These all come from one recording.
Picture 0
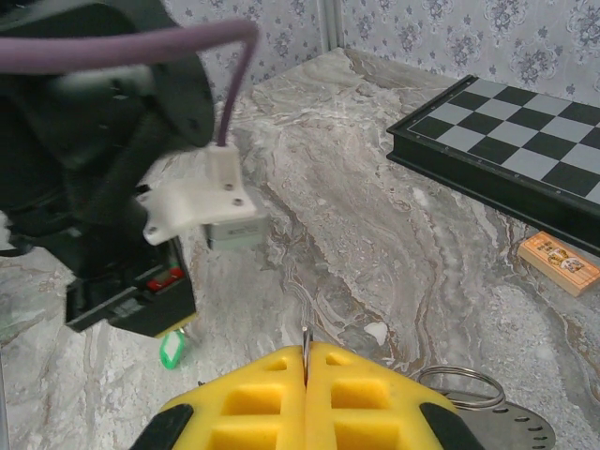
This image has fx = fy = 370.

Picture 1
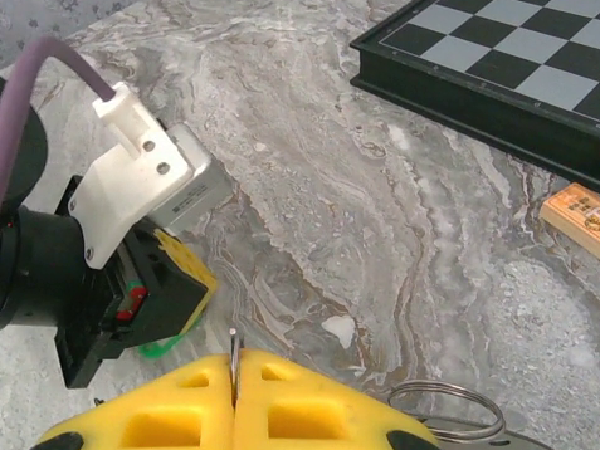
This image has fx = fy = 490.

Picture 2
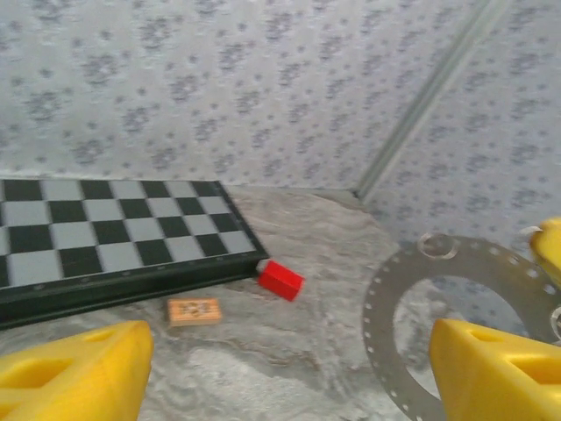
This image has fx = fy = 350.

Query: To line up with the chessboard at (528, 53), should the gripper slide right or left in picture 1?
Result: right
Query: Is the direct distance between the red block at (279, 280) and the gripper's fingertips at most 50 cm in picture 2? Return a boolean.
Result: true
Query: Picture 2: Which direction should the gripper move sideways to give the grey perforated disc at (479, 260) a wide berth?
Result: left
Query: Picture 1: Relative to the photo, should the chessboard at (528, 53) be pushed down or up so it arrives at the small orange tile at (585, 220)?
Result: down
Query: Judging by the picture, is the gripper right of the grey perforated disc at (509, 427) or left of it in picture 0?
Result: left
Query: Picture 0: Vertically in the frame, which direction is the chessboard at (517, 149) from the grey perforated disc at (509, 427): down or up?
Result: up
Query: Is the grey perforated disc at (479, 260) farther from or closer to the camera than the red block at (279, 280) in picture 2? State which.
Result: closer
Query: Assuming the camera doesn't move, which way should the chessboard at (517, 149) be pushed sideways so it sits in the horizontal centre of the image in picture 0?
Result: left
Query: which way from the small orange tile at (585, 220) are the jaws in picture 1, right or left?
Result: left
